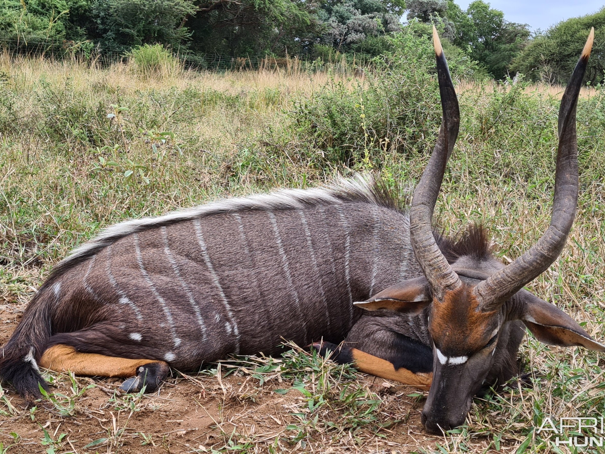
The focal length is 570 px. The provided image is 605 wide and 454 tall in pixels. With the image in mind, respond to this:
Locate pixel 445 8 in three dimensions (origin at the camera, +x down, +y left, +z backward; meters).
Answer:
(-11.89, -7.78, -30.82)

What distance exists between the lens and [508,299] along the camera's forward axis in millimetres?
2409

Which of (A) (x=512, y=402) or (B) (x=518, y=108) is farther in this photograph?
(B) (x=518, y=108)

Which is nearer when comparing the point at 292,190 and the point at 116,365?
the point at 116,365

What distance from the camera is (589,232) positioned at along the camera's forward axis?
13.5 ft

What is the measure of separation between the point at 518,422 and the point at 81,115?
5.33 m

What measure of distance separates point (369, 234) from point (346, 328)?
557 mm

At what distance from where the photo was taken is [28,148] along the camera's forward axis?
18.2 feet

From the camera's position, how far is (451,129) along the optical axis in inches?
99.7

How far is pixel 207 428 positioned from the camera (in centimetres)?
250

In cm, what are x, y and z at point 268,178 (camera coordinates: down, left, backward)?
(-43, 31, -514)

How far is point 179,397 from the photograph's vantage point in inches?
109

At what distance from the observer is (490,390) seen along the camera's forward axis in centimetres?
269

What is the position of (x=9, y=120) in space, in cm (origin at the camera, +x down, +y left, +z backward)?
(-113, 311, -614)

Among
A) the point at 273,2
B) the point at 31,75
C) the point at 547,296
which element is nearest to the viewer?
the point at 547,296

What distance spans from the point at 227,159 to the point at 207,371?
297 cm

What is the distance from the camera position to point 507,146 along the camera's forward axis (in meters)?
5.07

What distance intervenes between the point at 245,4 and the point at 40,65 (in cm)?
1217

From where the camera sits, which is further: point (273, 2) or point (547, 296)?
point (273, 2)

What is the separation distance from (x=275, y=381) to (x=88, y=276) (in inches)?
44.6

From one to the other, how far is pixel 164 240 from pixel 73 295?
1.80 feet

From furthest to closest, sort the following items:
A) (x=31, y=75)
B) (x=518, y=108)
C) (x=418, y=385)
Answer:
1. (x=31, y=75)
2. (x=518, y=108)
3. (x=418, y=385)

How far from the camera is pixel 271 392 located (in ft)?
9.20
